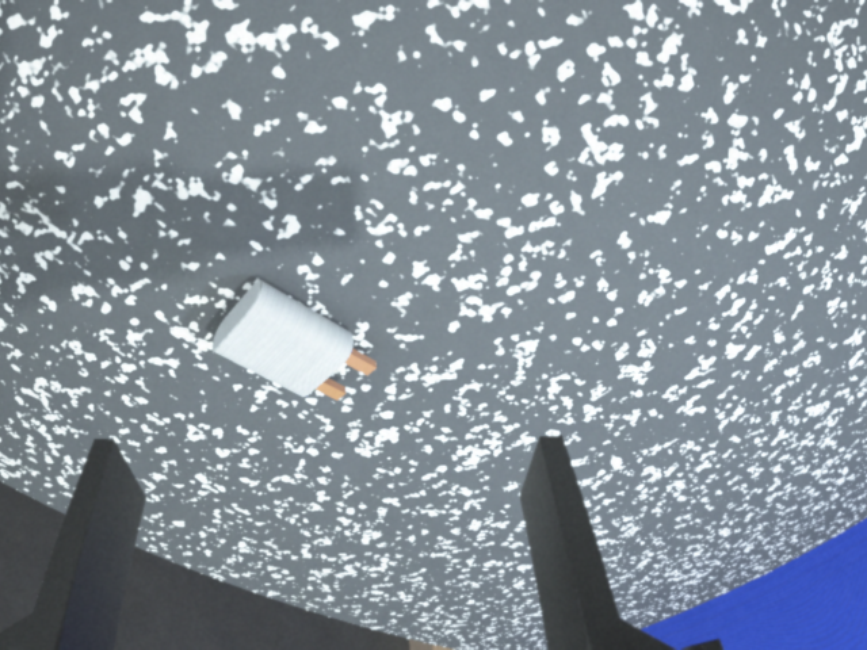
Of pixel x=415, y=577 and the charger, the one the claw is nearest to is the charger.
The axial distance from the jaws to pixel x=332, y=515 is 124 millimetres.
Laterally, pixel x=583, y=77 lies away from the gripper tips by 84 millimetres to the right.
